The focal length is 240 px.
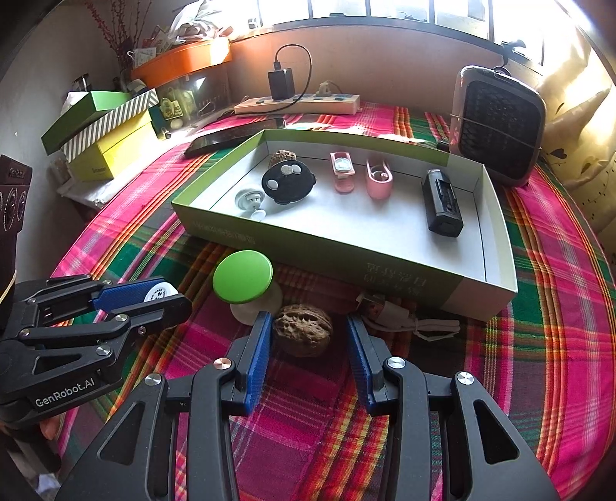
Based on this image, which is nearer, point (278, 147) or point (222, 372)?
point (222, 372)

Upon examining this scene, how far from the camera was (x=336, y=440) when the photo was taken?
0.291 feet

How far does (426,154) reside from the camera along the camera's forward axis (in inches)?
7.44

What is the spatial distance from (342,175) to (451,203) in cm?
9.2

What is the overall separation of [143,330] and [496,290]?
184 millimetres

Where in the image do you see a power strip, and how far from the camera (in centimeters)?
[298,104], 37.7 centimeters

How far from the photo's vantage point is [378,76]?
395 millimetres

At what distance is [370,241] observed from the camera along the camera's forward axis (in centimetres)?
16.4

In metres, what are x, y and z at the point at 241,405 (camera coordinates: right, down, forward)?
(-0.020, 0.046, 0.062)

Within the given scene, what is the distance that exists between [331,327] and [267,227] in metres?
0.066

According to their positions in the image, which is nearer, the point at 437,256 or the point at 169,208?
the point at 437,256

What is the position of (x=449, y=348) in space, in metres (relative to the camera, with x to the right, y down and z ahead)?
(0.081, 0.051, 0.110)

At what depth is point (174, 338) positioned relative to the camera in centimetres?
13.0

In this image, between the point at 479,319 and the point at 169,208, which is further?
the point at 169,208

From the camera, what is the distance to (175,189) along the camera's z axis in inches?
9.97

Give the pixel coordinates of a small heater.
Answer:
[499, 123]

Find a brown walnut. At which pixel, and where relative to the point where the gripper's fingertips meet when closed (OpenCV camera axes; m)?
[303,334], offset (-0.002, -0.002, -0.026)

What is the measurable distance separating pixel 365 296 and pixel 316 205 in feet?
0.331

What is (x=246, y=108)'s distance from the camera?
0.408 meters

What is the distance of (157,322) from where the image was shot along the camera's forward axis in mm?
105

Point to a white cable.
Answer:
(408,322)
